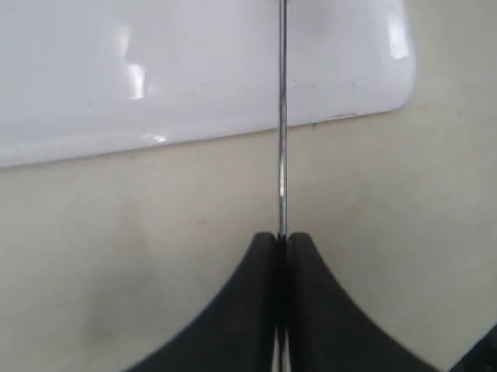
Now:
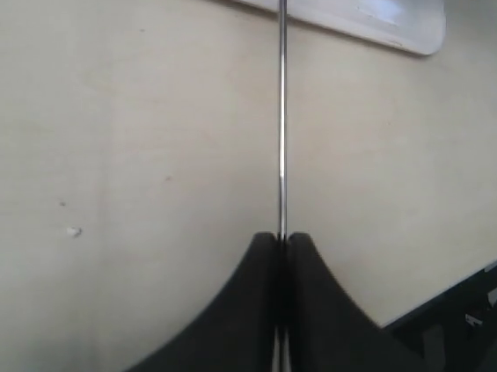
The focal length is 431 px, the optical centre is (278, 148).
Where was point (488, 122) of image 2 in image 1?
[489, 147]
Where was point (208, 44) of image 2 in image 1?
[75, 216]
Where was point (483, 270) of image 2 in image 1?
[492, 328]
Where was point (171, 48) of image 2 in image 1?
[20, 245]
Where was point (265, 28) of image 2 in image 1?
[158, 160]
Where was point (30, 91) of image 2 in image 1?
out of view
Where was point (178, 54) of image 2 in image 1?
[30, 247]
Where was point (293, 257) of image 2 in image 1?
on the gripper
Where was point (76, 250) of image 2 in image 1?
out of view
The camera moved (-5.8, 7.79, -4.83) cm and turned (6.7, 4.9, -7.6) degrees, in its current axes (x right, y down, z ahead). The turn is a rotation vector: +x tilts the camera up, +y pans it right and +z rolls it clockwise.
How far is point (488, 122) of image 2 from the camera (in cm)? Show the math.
Same point in image 1: (489, 147)
Lens distortion: small
With the camera's turn undone = (489, 147) rotated by (-6.7, -4.9, 7.6) degrees = (442, 221)
Shift in y = 221 - 122 = 99 px
Pixels from centre = 221 - 148 = 73 px
Depth = (focal length × move down - pixels from centre × move ahead) / shift = (431 × 7.79 - 73 × (-4.83)) / 99 = (3357.49 - (-352.59)) / 99 = 3710.08 / 99 = 37.5 cm
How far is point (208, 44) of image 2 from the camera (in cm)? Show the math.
Same point in image 1: (75, 216)
Lens distortion: small
With the camera's turn undone = (75, 216) rotated by (-6.7, -4.9, 7.6) degrees = (11, 241)
Shift in x = 11 - 208 = -197 px
Pixels from centre = 11 - 278 = -267 px
Depth = (focal length × move right - pixels from centre × move ahead) / shift = (431 × (-5.8) - (-267) × (-4.83)) / (-197) = (-2499.8 - 1289.61) / (-197) = -3789.41 / (-197) = 19.2 cm
